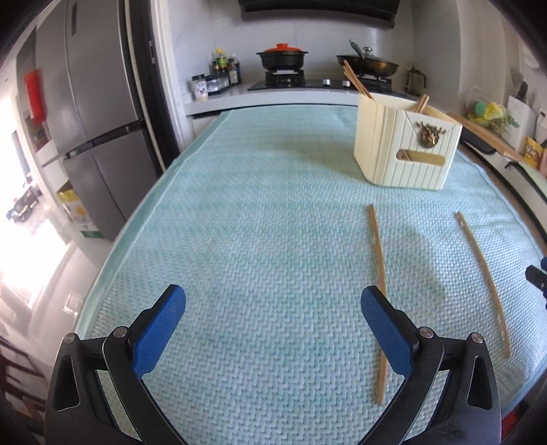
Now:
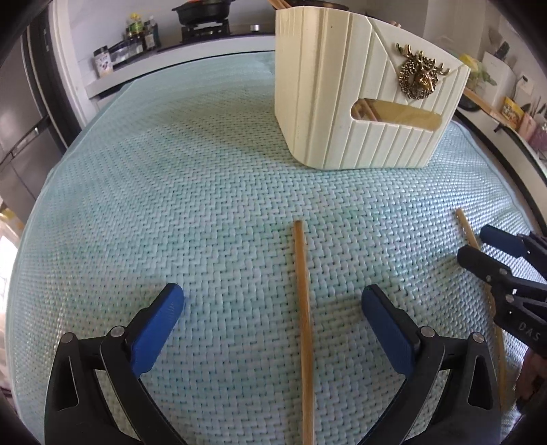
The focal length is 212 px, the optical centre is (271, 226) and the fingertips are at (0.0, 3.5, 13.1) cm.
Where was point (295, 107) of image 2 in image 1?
[369, 153]
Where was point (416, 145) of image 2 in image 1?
[431, 175]
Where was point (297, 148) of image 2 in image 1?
[369, 174]
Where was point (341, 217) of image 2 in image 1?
[390, 206]
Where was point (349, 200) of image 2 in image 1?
[394, 200]
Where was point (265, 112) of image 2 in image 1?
[347, 153]
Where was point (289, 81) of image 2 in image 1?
[365, 141]
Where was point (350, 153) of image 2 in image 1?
[395, 177]
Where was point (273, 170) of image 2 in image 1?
[356, 184]
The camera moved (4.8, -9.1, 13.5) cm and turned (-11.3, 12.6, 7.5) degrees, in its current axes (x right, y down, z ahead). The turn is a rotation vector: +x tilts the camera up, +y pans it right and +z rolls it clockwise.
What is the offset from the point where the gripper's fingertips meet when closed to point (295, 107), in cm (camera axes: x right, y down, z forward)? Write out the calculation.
Match in image 1: (369, 153)
Lens distortion: too large to triangulate
Depth by eye ≈ 13.9 cm
Right of the camera ≈ 1.7 cm
Down from the camera ≈ -8.8 cm
Offset = (right, down, depth) − fingertips = (1.7, -8.8, 13.9) − (0.0, 3.5, 13.1) = (1.7, -12.3, 0.8) cm
Between the fingers? no
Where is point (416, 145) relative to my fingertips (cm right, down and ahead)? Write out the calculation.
Match in image 1: (431, 175)
Lens distortion: too large to triangulate
Depth by eye ≈ 14.7 cm
Right of the camera ≈ 12.9 cm
Down from the camera ≈ -7.2 cm
Offset = (right, down, depth) − fingertips = (12.9, -7.2, 14.7) − (0.0, 3.5, 13.1) = (12.9, -10.7, 1.6) cm
Between the fingers? no
